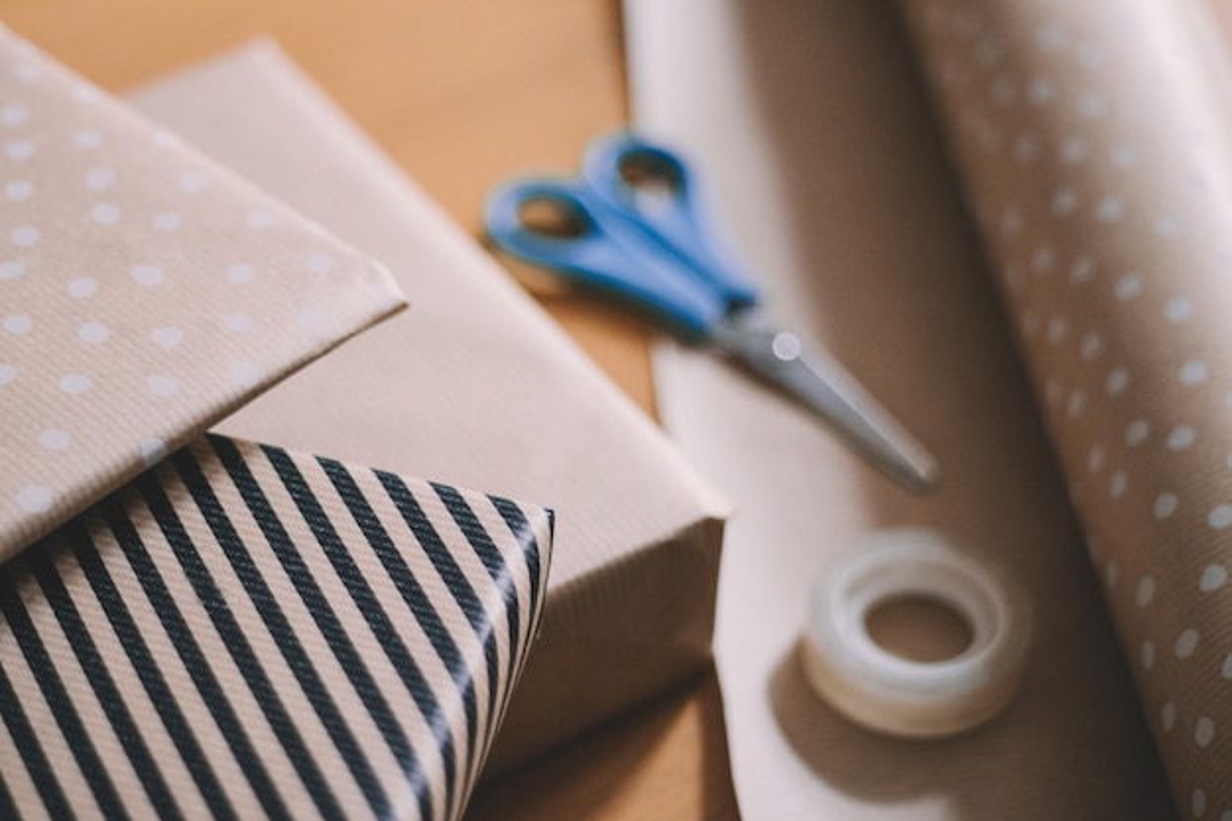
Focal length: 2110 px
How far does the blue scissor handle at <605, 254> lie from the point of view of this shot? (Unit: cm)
50.1 cm

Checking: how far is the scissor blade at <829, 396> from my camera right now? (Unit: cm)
48.3 cm

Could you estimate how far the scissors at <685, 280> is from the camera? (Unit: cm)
50.3 cm

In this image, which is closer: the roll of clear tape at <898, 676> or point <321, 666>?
Point <321, 666>

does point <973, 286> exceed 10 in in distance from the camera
Yes

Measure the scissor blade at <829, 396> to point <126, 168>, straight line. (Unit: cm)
16.9 cm

